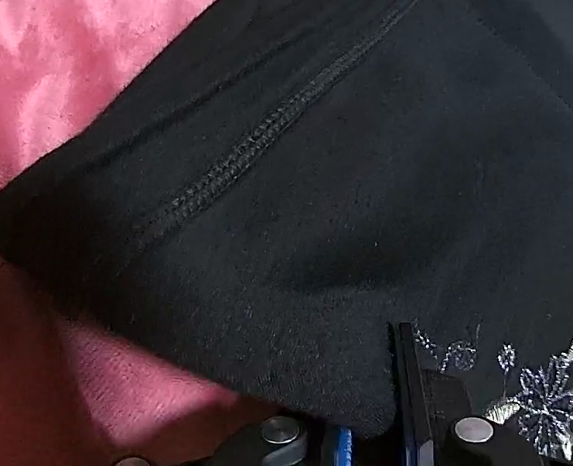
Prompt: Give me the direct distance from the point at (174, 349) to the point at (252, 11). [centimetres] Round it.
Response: 10 centimetres

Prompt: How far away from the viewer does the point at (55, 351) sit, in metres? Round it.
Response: 0.09 metres

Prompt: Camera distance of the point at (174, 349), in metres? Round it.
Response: 0.10 metres

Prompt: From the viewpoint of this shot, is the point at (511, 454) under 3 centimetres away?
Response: no

